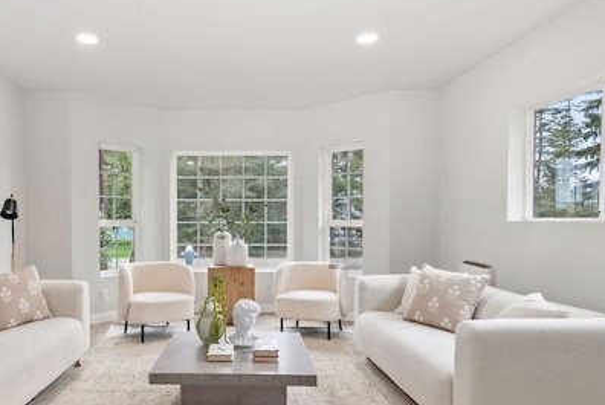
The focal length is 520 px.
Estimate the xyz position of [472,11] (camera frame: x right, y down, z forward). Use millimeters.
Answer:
(1064, -1213, 3564)

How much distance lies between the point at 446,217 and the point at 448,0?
2.56 metres

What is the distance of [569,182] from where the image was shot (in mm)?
3820

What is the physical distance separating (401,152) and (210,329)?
328 centimetres

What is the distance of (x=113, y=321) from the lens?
17.5ft

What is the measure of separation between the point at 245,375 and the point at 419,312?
1513mm

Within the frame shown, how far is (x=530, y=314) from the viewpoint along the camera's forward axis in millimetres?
2759

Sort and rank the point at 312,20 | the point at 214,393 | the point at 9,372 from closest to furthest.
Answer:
the point at 9,372 → the point at 214,393 → the point at 312,20

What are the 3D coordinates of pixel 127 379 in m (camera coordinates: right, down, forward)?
(-1.25, 1.26, 3.48)

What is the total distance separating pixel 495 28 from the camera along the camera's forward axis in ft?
12.8

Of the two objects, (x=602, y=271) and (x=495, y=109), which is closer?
(x=602, y=271)

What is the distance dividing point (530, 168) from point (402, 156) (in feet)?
5.07

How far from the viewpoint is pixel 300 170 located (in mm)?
6415

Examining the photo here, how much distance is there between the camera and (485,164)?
470cm

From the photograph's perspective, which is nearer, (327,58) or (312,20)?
(312,20)

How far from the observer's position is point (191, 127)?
6257mm

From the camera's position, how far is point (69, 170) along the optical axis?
203 inches

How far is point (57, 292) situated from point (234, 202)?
9.97ft

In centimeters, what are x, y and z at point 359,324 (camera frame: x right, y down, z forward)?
(43, 95, 403)

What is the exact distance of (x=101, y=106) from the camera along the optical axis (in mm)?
5500

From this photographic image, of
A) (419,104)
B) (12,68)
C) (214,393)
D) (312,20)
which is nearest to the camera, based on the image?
(214,393)

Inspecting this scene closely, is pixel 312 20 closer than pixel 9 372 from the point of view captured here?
No

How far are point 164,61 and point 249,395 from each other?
284 centimetres
